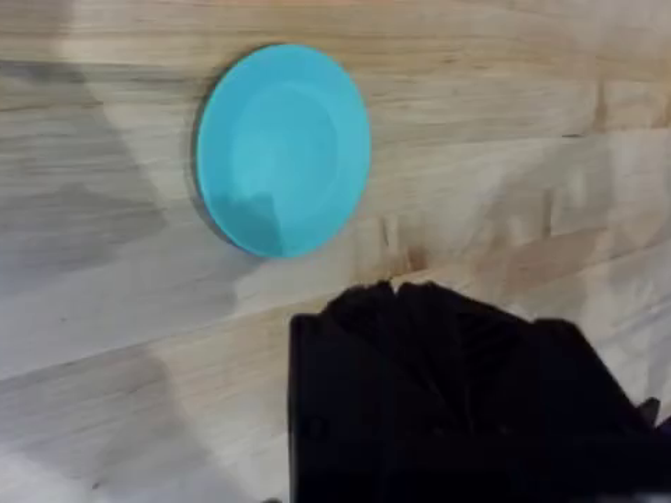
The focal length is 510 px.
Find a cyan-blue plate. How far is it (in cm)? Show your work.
Location: (284, 146)
Endpoints: (283, 45), (283, 256)
Size in the image = 256 − 45 = 211 px
Actual size ≈ 11.3 cm
Distance = focal length × actual size ÷ size in the image = 510 × 11.3 ÷ 211 = 27.3 cm
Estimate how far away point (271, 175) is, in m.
0.28
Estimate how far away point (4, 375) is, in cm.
23.3
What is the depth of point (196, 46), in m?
0.25
